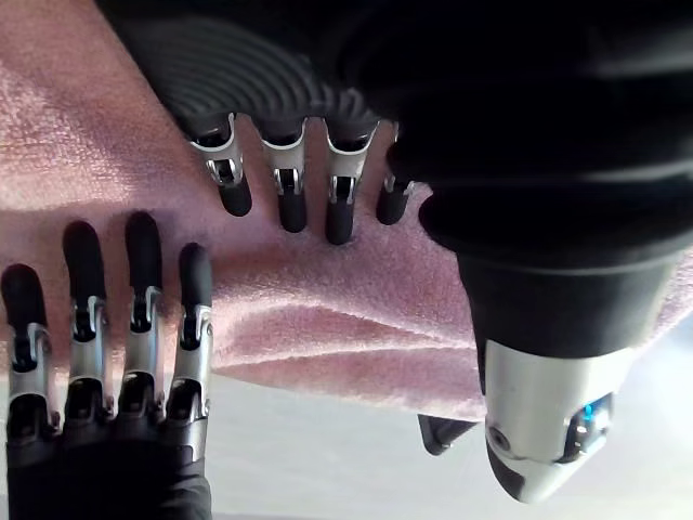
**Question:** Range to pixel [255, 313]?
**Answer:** 18.2 cm

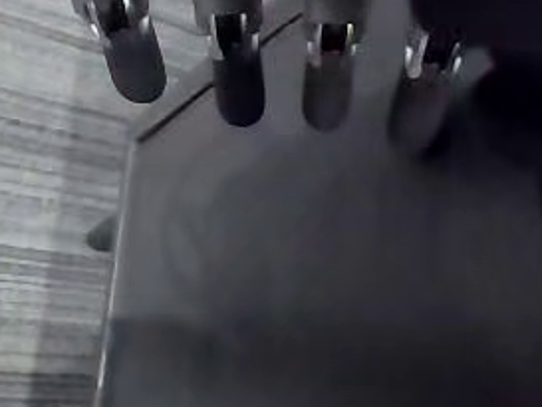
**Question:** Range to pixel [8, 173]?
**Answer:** 59.6 cm

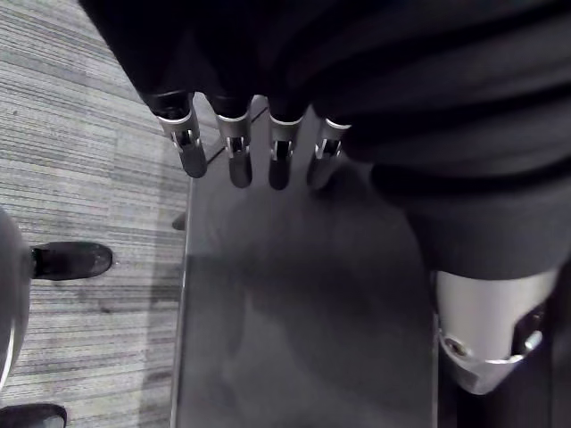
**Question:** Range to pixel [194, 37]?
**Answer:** 6.3 cm

